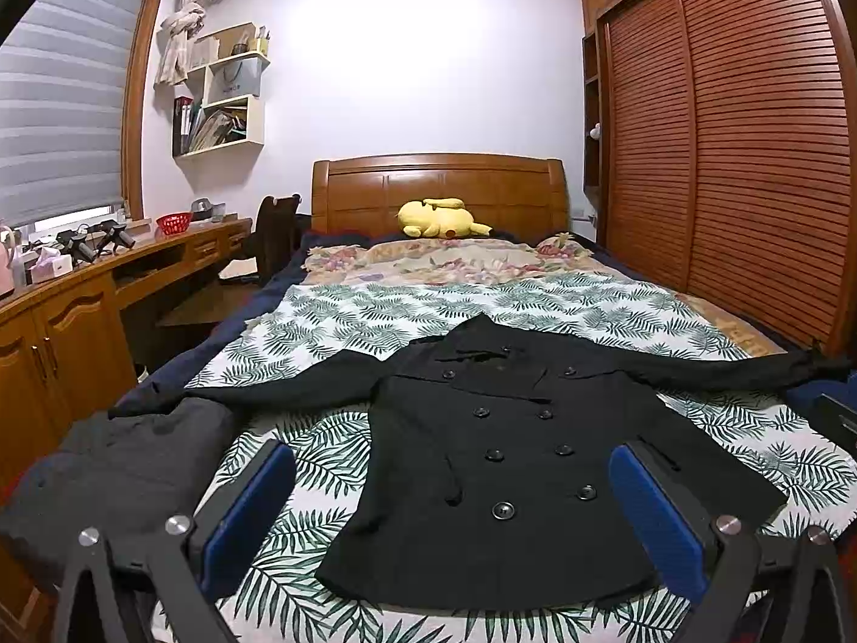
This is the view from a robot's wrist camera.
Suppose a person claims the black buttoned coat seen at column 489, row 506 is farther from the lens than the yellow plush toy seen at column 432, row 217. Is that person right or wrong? Wrong
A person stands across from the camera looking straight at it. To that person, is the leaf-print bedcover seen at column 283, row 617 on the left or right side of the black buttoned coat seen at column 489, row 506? Right
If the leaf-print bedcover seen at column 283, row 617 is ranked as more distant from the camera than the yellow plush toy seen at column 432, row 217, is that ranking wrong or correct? Wrong
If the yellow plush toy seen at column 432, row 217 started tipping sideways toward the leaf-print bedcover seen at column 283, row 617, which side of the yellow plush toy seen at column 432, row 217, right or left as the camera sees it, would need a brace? Left
